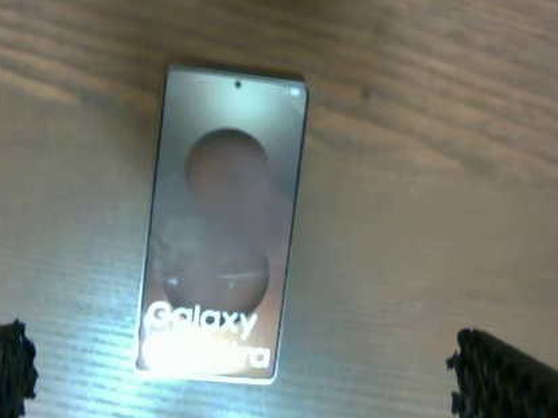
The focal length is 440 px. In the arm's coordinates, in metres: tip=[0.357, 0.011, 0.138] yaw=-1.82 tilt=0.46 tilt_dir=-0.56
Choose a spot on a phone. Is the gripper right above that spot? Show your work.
Phone: pixel (231, 131)
Going straight down, the gripper lands at: (211, 256)
Gap right in the image ≈ 0.010 m
Gap up in the image ≈ 0.066 m
Image right, in the arm's axes = (cos(yaw), sin(yaw)) = (cos(-1.82), sin(-1.82)) = (-0.247, -0.969)
Image up, in the arm's axes = (-sin(yaw), cos(yaw)) = (0.969, -0.247)
Move = gap right * image right + gap up * image up = 0.010 * (-0.247, -0.969) + 0.066 * (0.969, -0.247) = (0.061, -0.026) m
Goal = tip + move = (0.357, 0.011) + (0.061, -0.026) = (0.418, -0.015) m
Length of the move = sqrt(0.061^2 + (-0.026)^2) = 0.066 m
Lined up (within 0.02 m)? 0.066 >= 0.02, so no
